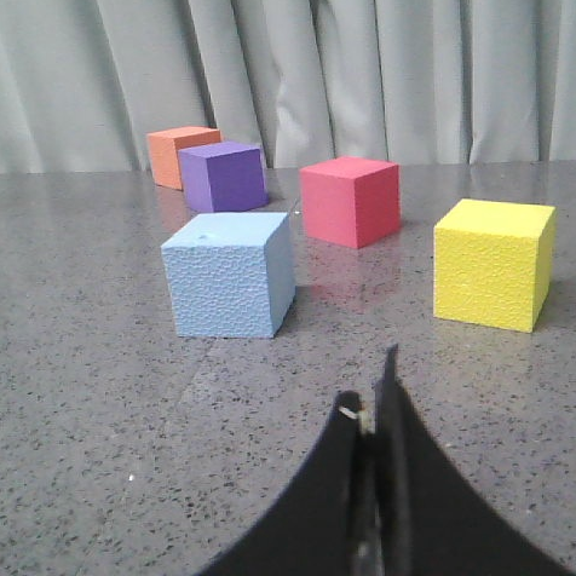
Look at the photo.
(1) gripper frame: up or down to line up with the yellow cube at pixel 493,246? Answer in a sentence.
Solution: In the gripper frame, pointing straight at the yellow cube at pixel 493,246 requires the gripper to move down.
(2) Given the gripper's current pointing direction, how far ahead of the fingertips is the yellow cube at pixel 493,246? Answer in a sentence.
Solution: The gripper's remaining advance to be level with the yellow cube at pixel 493,246 is 22.2 centimeters.
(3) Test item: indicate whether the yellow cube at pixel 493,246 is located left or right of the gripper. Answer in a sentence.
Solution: Measured against the claw, the yellow cube at pixel 493,246 lies right.
